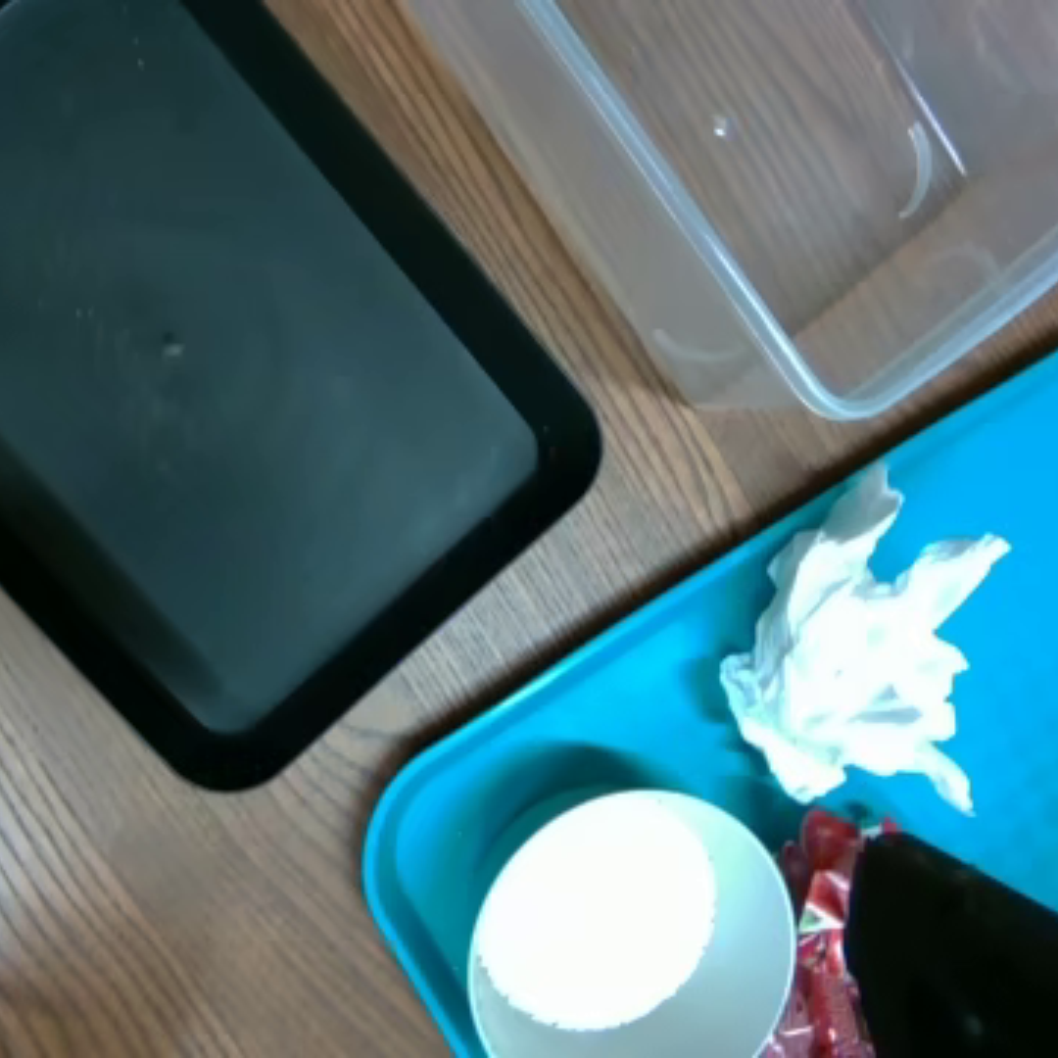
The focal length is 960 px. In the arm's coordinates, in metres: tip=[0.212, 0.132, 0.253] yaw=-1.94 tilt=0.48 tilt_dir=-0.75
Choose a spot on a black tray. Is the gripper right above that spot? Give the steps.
Black tray: pixel (48, 210)
Where the gripper would land: (263, 610)
Error right in the picture ≈ -0.077 m
Error up in the picture ≈ 0.143 m
Picture right, in the arm's axes = (cos(yaw), sin(yaw)) = (cos(-1.94), sin(-1.94)) = (-0.361, -0.933)
Picture up, in the arm's axes = (-sin(yaw), cos(yaw)) = (0.933, -0.361)
Move = error right × picture right + error up × picture up = -0.077 × (-0.361, -0.933) + 0.143 × (0.933, -0.361) = (0.161, 0.020) m
New position = tip + move = (0.212, 0.132) + (0.161, 0.020) = (0.373, 0.152) m
Length of the move = √(0.161² + 0.020²) = 0.162 m
Lined up (within 0.02 m)? 0.162 ≥ 0.02, so no
